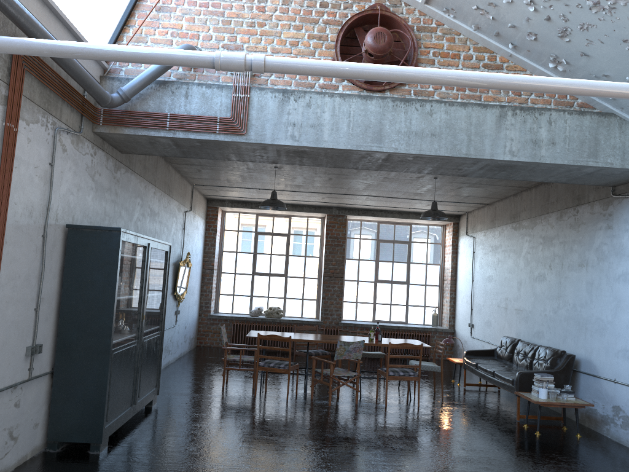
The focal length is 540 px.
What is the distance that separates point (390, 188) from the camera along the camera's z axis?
37.5ft

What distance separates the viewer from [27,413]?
515 cm

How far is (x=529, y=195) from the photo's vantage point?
10.4 metres

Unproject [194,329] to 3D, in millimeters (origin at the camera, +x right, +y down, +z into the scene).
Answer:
(-3048, 2362, 13824)

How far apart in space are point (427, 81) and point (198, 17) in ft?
14.1

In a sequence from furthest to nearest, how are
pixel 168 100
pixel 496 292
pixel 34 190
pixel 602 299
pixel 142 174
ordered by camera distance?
pixel 496 292 → pixel 142 174 → pixel 602 299 → pixel 168 100 → pixel 34 190

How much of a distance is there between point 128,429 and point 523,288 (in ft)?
24.5

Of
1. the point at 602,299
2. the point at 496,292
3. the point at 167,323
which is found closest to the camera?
the point at 602,299

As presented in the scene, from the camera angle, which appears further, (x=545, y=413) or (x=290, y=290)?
(x=290, y=290)

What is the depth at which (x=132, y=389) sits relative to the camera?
21.6ft

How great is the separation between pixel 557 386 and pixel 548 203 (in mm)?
3229

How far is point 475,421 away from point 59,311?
5736mm

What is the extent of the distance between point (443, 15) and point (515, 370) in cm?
577

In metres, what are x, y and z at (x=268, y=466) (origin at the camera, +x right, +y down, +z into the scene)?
(-0.45, 2.29, 5.41)

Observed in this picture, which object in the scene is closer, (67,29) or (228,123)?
(67,29)

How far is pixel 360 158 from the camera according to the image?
22.3 ft

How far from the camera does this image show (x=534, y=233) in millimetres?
10061

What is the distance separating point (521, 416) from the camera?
26.3 ft

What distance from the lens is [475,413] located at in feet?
27.3

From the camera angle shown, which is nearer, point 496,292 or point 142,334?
point 142,334

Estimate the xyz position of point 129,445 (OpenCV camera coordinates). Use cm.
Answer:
(-197, 223, 582)

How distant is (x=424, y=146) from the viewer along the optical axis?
21.0 ft

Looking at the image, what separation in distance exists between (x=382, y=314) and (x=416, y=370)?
6042mm
